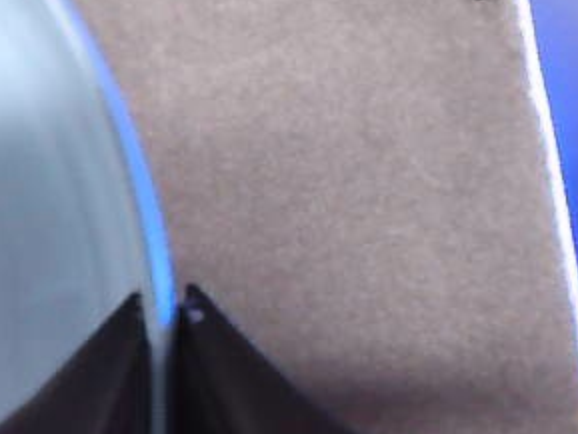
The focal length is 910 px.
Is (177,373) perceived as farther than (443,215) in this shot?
No

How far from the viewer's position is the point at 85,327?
0.499 feet

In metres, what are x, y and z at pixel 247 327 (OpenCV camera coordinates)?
(-0.012, 0.031, 0.259)

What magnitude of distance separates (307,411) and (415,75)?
171 mm

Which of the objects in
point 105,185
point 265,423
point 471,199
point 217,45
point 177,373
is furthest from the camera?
point 217,45

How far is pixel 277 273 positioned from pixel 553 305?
0.071 meters

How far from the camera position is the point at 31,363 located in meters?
0.159

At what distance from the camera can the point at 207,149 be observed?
0.267 meters

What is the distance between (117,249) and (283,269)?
11.3cm

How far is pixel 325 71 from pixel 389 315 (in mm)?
70

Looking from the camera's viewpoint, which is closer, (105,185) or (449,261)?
(105,185)

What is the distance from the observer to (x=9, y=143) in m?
0.159

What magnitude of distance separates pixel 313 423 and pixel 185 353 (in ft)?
0.076

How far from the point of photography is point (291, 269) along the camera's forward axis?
0.844ft

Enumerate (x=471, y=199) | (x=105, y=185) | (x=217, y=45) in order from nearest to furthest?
(x=105, y=185) → (x=471, y=199) → (x=217, y=45)

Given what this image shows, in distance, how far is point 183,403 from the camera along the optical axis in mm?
114

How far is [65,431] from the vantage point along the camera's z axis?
0.292 feet

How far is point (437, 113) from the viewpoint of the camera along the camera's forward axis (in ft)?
0.823

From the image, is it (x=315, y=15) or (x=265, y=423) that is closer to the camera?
(x=265, y=423)

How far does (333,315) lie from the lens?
0.253m

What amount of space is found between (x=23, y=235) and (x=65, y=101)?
0.085 feet

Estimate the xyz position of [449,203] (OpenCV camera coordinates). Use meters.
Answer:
(0.042, -0.004, 0.248)

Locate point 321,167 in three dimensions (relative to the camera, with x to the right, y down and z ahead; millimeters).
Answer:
(9, -14, 258)
